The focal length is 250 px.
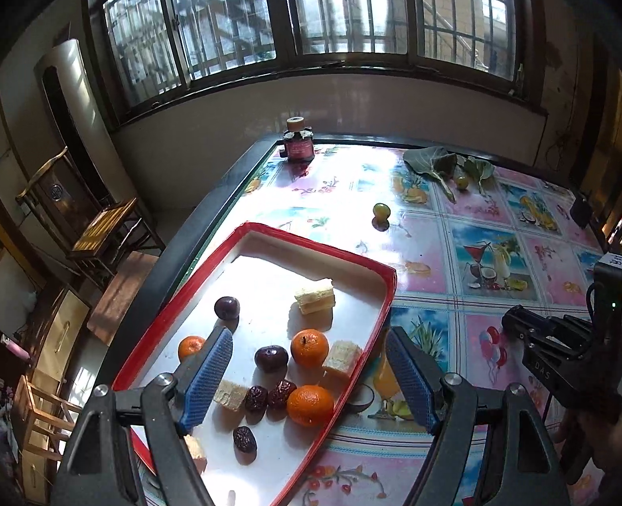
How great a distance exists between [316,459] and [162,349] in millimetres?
197

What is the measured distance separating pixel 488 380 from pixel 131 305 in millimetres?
433

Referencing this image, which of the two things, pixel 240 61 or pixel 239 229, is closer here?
pixel 239 229

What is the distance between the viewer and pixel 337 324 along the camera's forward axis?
0.229 meters

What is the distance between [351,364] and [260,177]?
1.208 feet

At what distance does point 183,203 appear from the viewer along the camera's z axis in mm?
1590

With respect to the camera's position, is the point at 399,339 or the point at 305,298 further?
the point at 305,298

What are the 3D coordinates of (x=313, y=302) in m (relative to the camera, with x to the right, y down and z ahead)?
(0.002, 0.045, 0.222)

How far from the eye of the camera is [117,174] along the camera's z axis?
4.039ft

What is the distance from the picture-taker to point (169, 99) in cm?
111.0

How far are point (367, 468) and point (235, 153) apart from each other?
141.9 cm

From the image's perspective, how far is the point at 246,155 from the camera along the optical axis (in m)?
0.503

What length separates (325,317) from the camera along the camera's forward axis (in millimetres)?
236

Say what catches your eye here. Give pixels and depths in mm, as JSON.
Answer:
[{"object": "red tray", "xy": [382, 311], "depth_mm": 220}]

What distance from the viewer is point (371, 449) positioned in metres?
0.149

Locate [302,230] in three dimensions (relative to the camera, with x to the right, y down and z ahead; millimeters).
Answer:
(-12, -30, 326)

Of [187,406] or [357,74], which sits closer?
[187,406]

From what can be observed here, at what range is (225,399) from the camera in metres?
0.163
